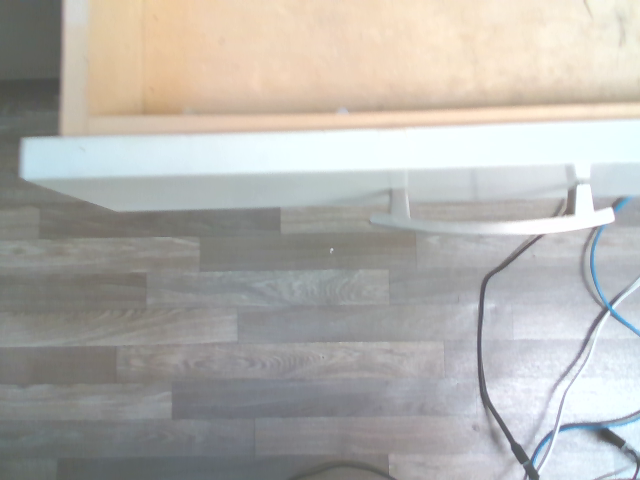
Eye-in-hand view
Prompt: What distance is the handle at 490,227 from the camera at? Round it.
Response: around 34 centimeters

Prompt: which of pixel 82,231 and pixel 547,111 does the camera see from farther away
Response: pixel 82,231

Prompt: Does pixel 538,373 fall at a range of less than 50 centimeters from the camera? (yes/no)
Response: no

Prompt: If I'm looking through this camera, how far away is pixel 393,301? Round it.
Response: around 109 centimeters

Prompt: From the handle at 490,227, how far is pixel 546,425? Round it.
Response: around 84 centimeters

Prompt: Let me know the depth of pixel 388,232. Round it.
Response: around 111 centimeters

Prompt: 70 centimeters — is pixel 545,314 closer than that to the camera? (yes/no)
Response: no

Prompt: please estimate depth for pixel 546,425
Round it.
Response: around 106 centimeters

